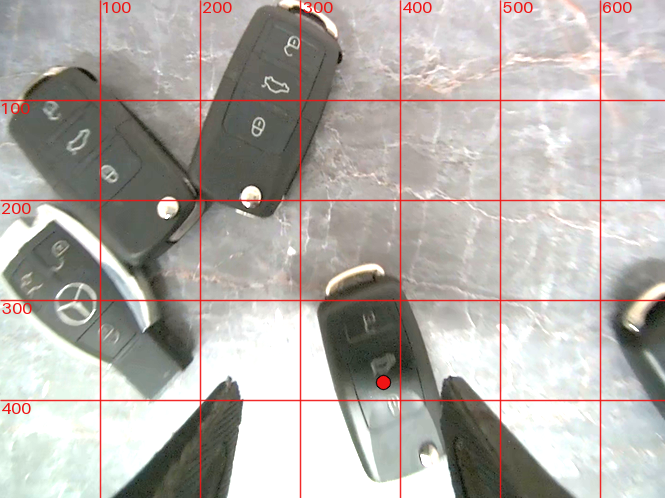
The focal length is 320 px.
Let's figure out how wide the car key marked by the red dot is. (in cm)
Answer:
3.3cm.
